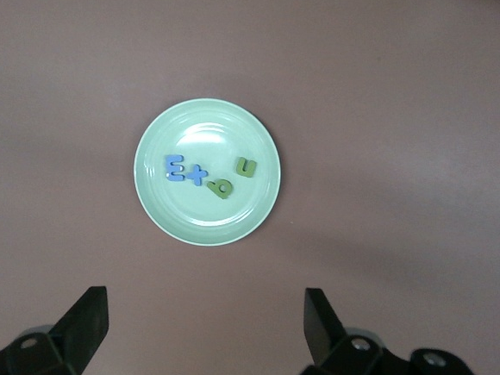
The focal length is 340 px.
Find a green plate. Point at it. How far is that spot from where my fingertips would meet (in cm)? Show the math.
Where the fingertips would meet: at (205, 306), depth ≈ 16.4 cm
Green plate: at (209, 134), depth ≈ 45.8 cm
Forward = object depth - fingertip depth = 45.8 - 16.4 = 29.4 cm
Right of the fingertips ≈ -1.3 cm
Down from the fingertips ≈ -12.6 cm
Straight-line distance = √(forward² + right² + down²) = √(29.4² + (-1.3)² + (-12.6)²) = 32.0 cm
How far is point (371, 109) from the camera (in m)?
0.436
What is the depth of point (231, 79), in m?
0.450
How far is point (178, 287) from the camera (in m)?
0.495
